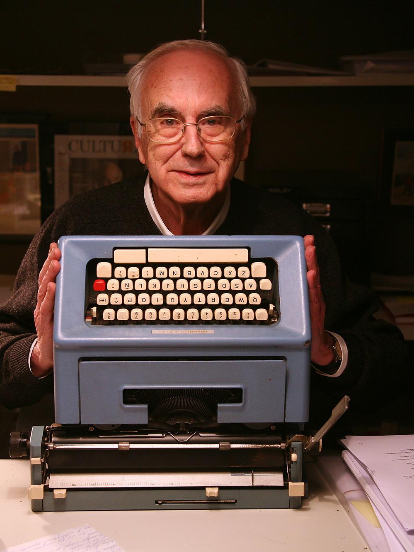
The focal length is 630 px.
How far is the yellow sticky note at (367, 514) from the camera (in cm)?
93.7
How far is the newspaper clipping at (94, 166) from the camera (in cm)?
239.8
